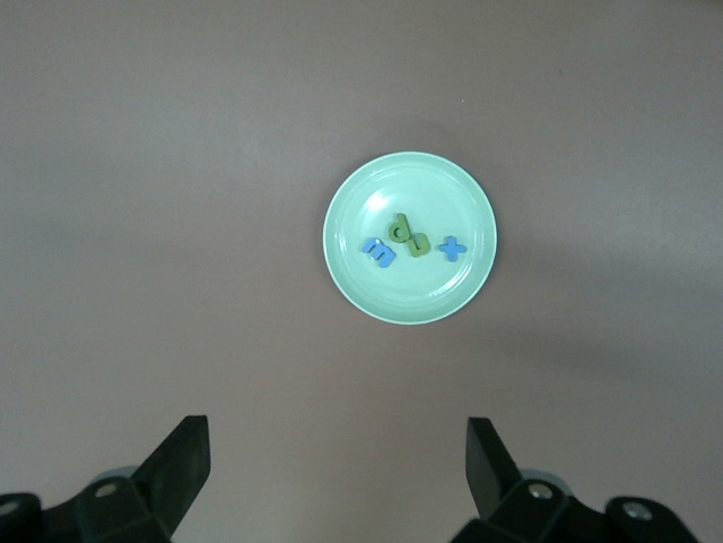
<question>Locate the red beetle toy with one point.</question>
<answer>This photo doesn't show any red beetle toy.</answer>
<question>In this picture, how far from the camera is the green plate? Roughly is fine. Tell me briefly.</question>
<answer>536 mm or so.</answer>
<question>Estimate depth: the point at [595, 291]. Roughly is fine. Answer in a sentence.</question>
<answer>That's 521 mm.</answer>
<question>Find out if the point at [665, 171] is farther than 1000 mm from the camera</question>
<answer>No.</answer>
